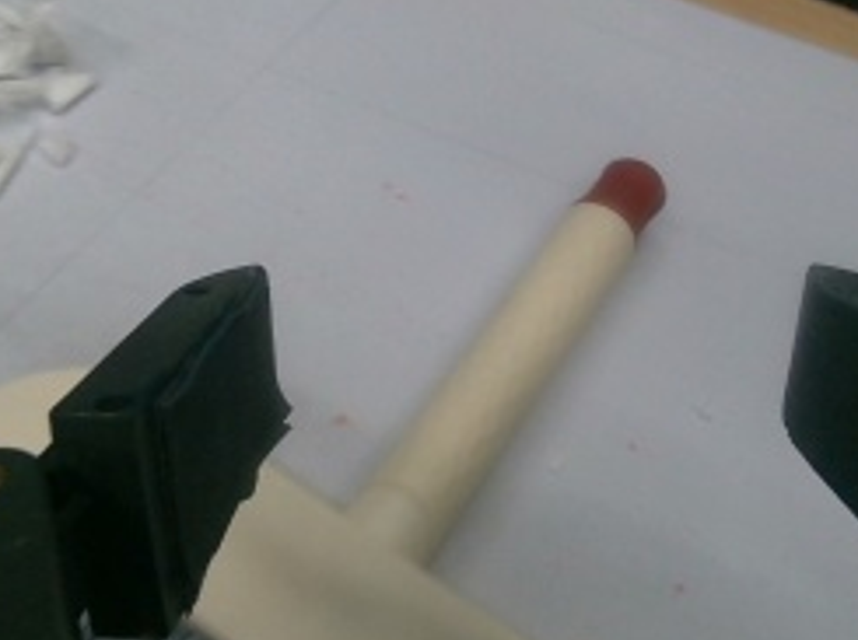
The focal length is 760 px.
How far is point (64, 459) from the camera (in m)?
0.067
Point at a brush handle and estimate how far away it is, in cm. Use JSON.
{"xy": [414, 498], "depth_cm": 17.1}
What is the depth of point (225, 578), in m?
0.136
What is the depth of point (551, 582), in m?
0.169
